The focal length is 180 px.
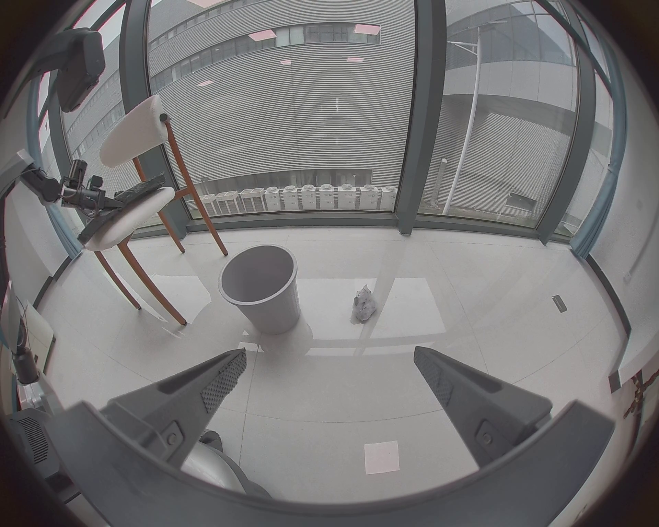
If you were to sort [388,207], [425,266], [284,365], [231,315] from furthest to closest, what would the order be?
[388,207] > [425,266] > [231,315] > [284,365]

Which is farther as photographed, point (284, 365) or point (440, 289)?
point (440, 289)

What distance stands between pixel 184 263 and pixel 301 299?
0.72 meters

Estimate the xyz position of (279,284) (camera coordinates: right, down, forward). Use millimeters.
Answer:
(-175, 76, 622)

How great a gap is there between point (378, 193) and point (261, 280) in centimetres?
77.4

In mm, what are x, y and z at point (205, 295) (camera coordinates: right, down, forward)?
(-532, 139, 669)

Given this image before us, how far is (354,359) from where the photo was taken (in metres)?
0.50

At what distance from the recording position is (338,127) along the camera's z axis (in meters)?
0.73

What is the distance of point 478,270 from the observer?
733mm

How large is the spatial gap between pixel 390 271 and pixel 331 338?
0.39m

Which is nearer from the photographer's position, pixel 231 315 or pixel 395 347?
pixel 395 347

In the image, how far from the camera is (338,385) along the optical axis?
1.458ft

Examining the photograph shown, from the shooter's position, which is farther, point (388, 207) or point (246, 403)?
point (388, 207)

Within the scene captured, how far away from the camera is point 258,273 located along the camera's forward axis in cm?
58.1

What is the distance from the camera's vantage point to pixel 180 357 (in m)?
0.47

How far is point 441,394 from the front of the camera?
6.5 cm

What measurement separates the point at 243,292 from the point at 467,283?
36.32 inches

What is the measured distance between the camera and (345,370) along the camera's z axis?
1.563 ft

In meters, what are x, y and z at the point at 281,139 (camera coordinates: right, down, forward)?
(-0.236, -0.621, 0.765)

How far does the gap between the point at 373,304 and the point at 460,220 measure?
2.995 ft

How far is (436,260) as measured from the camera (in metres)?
0.79

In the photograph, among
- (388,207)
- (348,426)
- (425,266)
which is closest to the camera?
(348,426)

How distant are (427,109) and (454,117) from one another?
0.29 m
